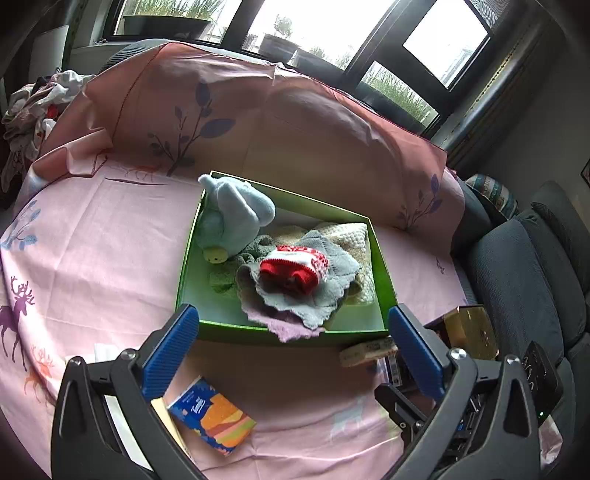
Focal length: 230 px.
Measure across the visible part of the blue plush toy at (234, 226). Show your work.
True size ≈ 8.9 cm
Edge pixels: (232, 257), (238, 179)
Size in pixels = √((238 − 232)² + (257 − 179)²) = 78 px
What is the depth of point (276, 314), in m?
0.214
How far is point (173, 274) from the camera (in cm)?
24.4
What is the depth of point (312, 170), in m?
0.448
